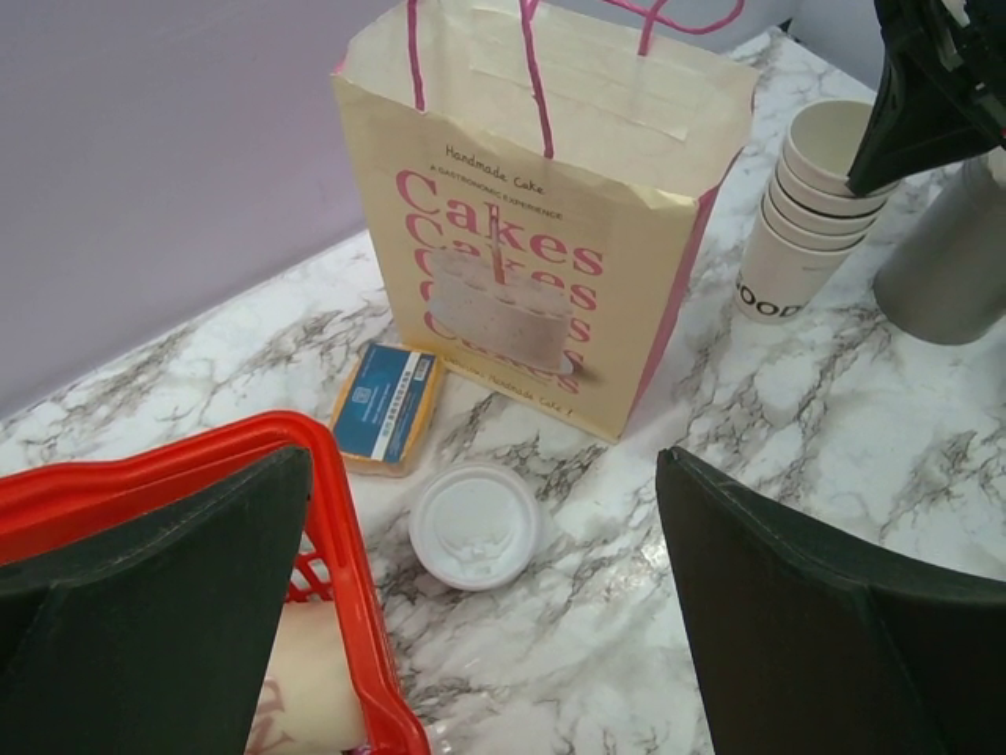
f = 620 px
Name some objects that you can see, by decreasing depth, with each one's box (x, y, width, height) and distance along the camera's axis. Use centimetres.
gray cylindrical container: [874, 149, 132, 195], 50.3 cm
white round lid: [409, 462, 132, 129], 44.3 cm
paper cake bag: [333, 0, 423, 439], 31.2 cm
red plastic basket: [0, 412, 429, 343], 24.6 cm

